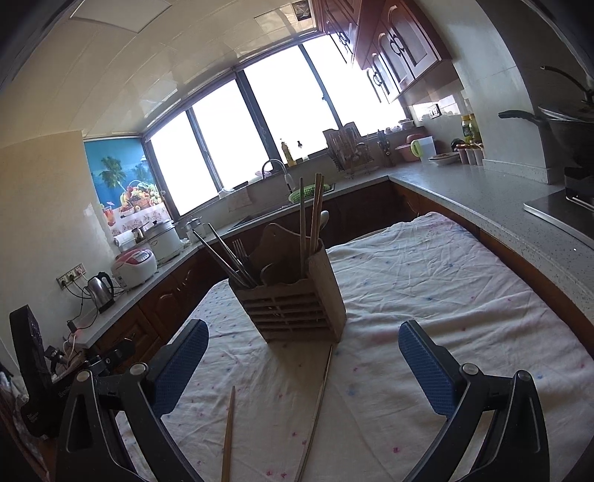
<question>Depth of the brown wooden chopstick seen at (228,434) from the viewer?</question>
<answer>21.8 centimeters or so.</answer>
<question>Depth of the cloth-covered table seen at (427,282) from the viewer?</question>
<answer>35.3 centimeters or so.</answer>
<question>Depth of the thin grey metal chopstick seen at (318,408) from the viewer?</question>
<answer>22.7 centimeters or so.</answer>
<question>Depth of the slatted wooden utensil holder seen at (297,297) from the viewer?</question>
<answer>30.9 centimeters or so.</answer>
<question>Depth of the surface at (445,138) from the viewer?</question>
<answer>120.7 centimeters or so.</answer>
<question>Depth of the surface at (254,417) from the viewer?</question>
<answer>23.9 centimeters or so.</answer>
